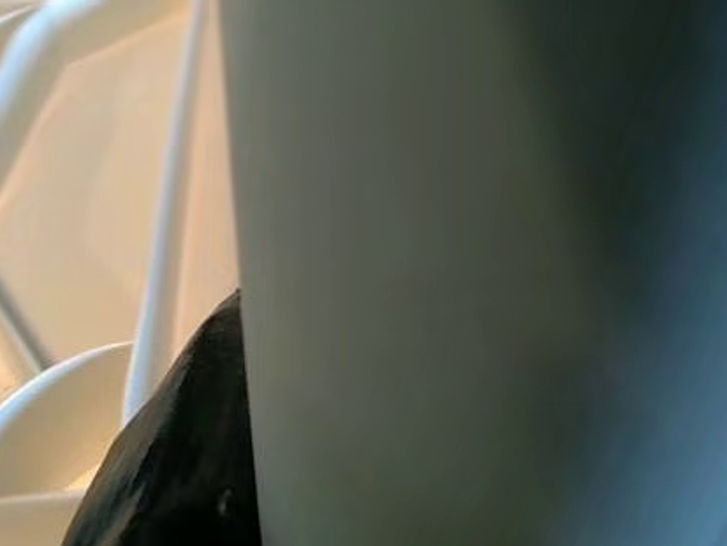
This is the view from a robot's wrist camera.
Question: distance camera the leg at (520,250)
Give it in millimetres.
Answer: 54 millimetres.

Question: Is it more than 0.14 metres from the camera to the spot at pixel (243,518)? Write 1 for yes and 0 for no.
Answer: 0

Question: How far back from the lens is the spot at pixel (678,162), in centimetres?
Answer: 5.0 centimetres.

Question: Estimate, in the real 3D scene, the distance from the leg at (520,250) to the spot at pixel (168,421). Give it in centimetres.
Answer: 3.5 centimetres.

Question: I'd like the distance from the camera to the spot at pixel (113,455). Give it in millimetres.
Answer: 67 millimetres.

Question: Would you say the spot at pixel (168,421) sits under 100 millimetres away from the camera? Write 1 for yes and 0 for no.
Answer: 1

